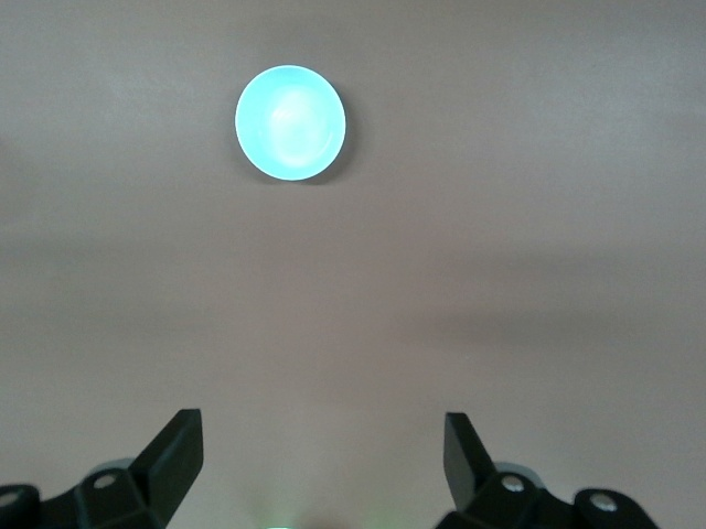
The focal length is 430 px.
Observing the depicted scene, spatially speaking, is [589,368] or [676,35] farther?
[589,368]

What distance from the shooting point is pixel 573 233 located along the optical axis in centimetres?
53.1

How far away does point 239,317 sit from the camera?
562 mm

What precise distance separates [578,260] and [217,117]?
0.48 metres

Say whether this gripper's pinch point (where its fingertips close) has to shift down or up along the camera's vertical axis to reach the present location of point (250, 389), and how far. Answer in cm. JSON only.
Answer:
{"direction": "down", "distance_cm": 11.1}

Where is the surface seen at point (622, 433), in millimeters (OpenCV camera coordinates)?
(380, 239, 602)

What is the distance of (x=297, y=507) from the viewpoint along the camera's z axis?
0.64 metres

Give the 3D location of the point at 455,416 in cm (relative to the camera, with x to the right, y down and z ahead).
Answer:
(3.4, 5.1, 14.4)

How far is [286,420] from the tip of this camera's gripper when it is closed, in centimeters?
47.1

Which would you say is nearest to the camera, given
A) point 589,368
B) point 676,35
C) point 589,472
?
point 676,35

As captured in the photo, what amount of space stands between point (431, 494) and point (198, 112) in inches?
24.15

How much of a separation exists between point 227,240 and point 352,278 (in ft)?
0.54

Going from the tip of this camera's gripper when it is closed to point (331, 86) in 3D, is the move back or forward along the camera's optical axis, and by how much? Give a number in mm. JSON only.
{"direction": "forward", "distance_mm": 292}

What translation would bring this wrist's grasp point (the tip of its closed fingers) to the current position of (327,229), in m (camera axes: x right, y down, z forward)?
(-0.025, -0.105, 0.370)

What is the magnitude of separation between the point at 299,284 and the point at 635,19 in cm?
49.5

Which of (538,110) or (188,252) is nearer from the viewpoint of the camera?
(538,110)

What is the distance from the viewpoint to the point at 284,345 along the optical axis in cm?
57.1

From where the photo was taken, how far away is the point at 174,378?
584mm

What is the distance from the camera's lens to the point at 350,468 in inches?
24.37

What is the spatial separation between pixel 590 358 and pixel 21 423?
801 millimetres

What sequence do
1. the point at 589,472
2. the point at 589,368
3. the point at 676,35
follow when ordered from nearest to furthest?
the point at 676,35 → the point at 589,368 → the point at 589,472

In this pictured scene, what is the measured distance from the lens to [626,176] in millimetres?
514

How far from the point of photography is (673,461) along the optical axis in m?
0.61

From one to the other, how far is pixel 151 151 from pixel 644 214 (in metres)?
0.61

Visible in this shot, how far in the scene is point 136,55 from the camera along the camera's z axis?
485 mm

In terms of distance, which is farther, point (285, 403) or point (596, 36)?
point (285, 403)

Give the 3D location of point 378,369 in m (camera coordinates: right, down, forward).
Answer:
(0.031, 0.140, 0.579)
